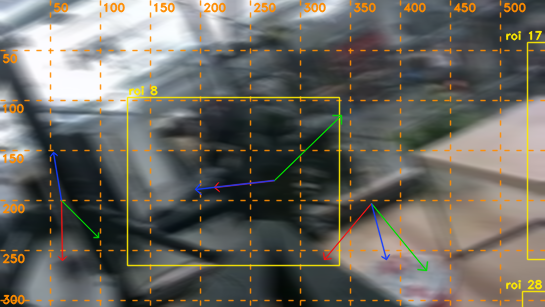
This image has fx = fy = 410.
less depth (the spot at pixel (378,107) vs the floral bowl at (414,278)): the floral bowl at (414,278)
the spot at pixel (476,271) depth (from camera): 50 centimeters
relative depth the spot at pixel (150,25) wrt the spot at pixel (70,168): 374 centimeters
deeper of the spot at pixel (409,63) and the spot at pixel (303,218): the spot at pixel (409,63)
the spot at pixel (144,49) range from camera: 449 centimeters
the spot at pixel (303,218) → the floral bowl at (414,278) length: 36 centimeters
